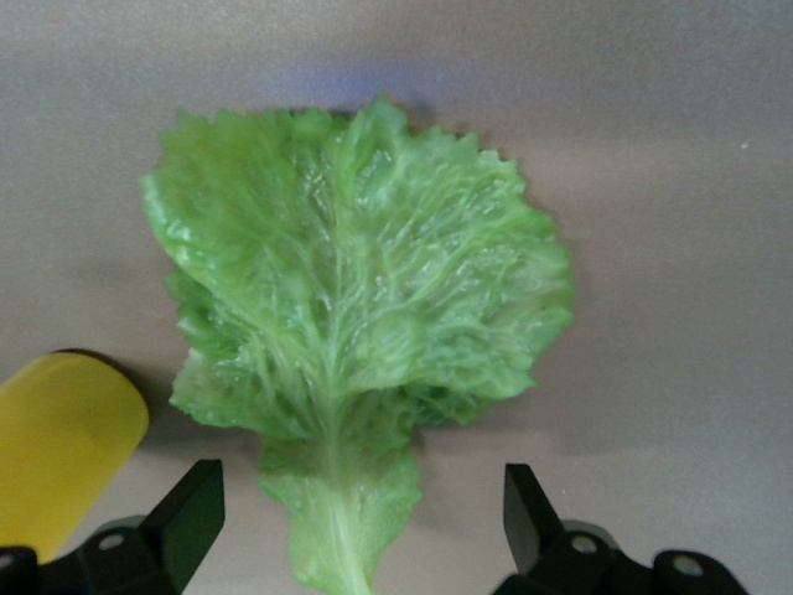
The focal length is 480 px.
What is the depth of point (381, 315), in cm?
13.2
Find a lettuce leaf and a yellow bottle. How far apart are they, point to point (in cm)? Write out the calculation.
Lettuce leaf: at (369, 284), depth ≈ 13.0 cm
Yellow bottle: at (72, 414), depth ≈ 15.2 cm
Offset across the image ≈ 10.5 cm
Depth offset = 15.2 − 13.0 = 2.2 cm
Distance = √(offset across the image² + depth offset²) = √(10.5² + 2.2²) = 10.7 cm
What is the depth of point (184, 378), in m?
0.16
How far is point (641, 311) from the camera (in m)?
0.14
